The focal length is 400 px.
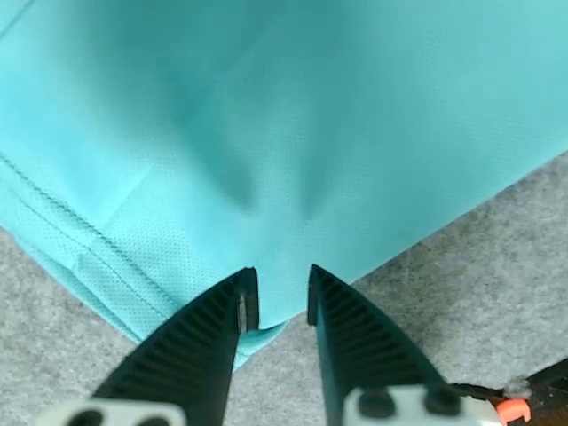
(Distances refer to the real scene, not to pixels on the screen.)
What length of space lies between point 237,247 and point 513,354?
16.6 cm

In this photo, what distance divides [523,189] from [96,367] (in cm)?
21.2

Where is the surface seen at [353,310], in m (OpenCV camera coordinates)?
(0.019, 0.025, 0.105)

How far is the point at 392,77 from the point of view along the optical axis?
0.136m

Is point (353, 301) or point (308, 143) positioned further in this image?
point (308, 143)

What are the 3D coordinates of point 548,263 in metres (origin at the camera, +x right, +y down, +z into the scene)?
(0.123, 0.023, 0.186)

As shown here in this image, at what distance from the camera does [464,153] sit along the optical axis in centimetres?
15.3

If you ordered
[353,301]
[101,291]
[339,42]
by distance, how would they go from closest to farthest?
1. [353,301]
2. [339,42]
3. [101,291]

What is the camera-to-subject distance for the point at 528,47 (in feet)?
0.441

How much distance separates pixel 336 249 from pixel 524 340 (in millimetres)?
126

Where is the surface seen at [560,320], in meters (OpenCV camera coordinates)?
(0.144, 0.056, 0.208)

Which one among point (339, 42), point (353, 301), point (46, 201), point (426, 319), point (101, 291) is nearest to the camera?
point (353, 301)

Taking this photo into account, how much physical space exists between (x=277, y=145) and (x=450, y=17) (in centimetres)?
6.9

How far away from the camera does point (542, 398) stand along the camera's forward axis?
0.780 ft

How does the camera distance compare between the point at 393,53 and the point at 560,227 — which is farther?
the point at 560,227

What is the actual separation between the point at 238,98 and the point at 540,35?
0.337 ft

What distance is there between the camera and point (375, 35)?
129 millimetres

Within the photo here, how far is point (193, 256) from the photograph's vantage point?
168 millimetres

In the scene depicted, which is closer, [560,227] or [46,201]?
[46,201]

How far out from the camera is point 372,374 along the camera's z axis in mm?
83

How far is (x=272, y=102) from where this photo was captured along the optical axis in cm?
13.8

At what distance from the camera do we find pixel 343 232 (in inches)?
6.56

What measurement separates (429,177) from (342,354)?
0.302ft
